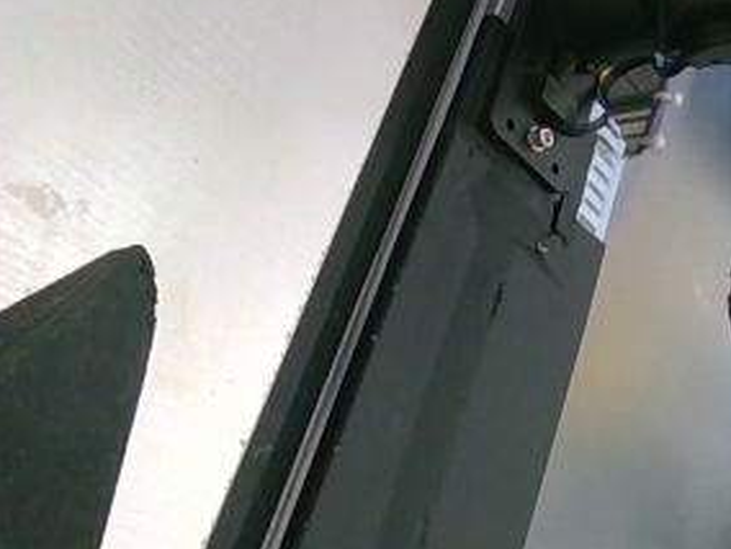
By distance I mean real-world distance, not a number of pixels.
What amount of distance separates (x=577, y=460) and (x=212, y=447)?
22.2cm

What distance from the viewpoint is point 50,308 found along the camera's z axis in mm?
120

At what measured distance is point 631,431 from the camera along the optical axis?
563mm

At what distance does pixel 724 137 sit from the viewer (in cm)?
65.3

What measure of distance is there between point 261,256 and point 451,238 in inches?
4.13

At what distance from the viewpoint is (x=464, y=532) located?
46.5 centimetres

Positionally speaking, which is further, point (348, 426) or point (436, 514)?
point (436, 514)

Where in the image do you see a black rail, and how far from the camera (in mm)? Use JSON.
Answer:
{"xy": [395, 423], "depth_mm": 440}

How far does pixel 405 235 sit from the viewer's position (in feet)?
1.487

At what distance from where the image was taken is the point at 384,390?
436mm

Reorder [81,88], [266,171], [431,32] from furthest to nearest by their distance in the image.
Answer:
[431,32] > [266,171] > [81,88]

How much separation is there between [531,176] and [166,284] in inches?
8.39

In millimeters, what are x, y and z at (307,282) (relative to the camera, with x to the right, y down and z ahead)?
(-23, 2, 415)

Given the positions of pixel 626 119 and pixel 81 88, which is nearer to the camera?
pixel 81 88

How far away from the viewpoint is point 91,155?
352 millimetres

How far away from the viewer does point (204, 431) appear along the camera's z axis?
381 mm

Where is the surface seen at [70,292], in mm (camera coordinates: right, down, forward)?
(-36, 2, 127)

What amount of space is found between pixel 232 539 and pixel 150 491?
0.041 meters
